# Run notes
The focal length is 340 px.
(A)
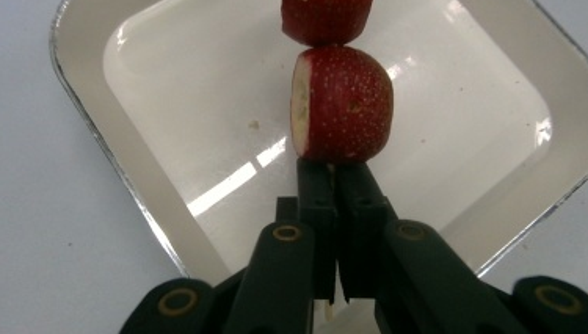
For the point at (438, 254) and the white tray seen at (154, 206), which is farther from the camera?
the white tray seen at (154, 206)
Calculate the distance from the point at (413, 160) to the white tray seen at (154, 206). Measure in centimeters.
8.8 centimetres
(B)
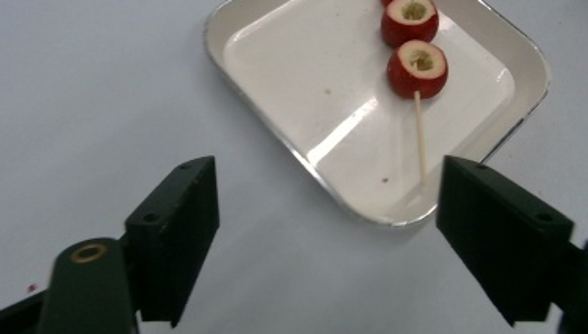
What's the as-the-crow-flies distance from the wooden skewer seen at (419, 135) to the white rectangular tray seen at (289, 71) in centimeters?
7.8 centimetres
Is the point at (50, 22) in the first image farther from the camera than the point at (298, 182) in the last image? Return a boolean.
false
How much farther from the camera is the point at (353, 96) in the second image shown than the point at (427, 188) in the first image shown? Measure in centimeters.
6.4 centimetres
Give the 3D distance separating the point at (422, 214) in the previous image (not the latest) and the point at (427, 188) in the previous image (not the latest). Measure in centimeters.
0.9 centimetres
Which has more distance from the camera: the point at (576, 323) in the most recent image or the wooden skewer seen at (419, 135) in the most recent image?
the wooden skewer seen at (419, 135) in the most recent image
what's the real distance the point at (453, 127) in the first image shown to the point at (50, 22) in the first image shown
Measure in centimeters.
15.6 centimetres
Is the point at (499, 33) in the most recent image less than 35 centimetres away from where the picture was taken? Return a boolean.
true
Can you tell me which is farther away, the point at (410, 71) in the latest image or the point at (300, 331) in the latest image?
the point at (410, 71) in the latest image
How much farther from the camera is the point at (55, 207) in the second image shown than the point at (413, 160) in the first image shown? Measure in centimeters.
2.9 centimetres
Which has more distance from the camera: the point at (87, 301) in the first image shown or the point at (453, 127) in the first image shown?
the point at (453, 127) in the first image shown
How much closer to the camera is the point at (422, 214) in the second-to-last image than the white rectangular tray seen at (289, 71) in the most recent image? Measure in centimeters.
6.8 centimetres
